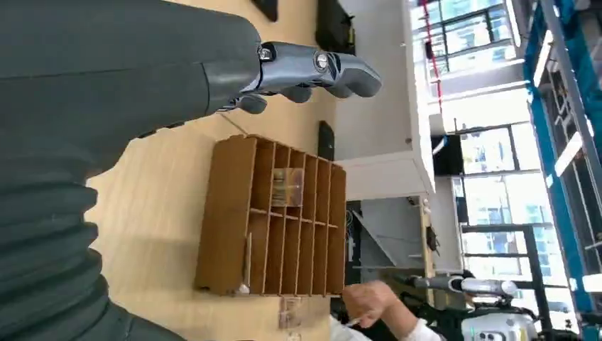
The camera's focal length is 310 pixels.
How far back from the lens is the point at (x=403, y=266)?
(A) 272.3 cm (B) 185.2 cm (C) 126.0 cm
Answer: (A)
